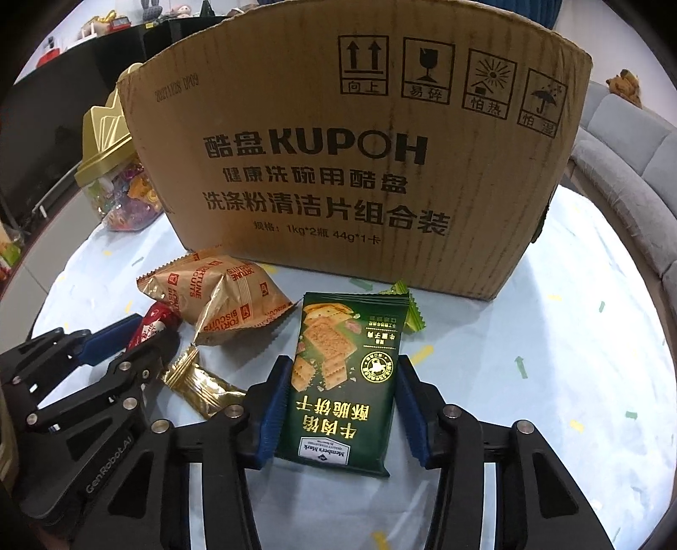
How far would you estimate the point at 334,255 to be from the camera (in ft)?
0.487

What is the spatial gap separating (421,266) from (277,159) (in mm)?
91

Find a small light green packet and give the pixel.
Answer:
[415, 317]

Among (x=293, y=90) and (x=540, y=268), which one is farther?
(x=540, y=268)

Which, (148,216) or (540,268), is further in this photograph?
(148,216)

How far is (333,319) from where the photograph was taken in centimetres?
12.0

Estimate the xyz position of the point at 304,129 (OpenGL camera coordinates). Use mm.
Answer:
(-15, 65, -90)

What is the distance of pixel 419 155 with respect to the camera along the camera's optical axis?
8.8 cm

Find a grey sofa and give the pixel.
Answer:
(626, 177)

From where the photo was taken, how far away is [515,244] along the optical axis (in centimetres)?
10.6

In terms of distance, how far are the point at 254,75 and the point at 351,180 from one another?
63 mm

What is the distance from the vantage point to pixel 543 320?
13.6 cm

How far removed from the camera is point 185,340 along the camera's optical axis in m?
0.138

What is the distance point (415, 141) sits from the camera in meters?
0.083

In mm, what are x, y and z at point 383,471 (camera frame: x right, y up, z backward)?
(17, -76, -90)

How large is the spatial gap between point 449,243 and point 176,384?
16.3 cm

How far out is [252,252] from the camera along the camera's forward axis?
165 millimetres

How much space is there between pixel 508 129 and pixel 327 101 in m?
0.067

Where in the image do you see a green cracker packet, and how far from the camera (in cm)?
(345, 377), 10.7 cm

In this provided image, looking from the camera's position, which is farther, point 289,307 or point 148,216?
point 148,216
